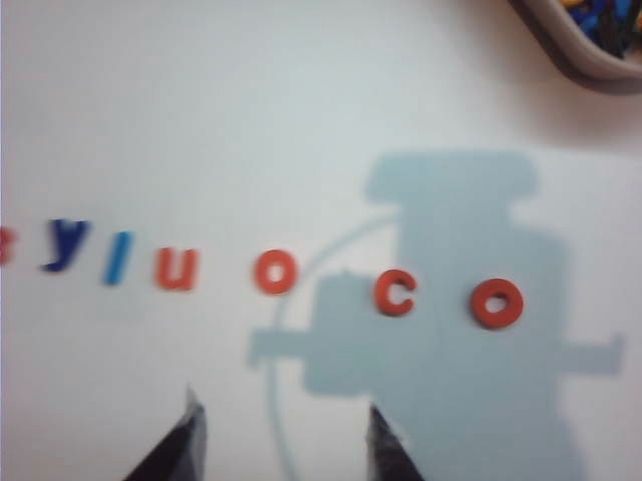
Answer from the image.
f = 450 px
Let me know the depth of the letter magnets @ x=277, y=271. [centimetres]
26.0 cm

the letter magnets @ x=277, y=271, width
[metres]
0.025 m

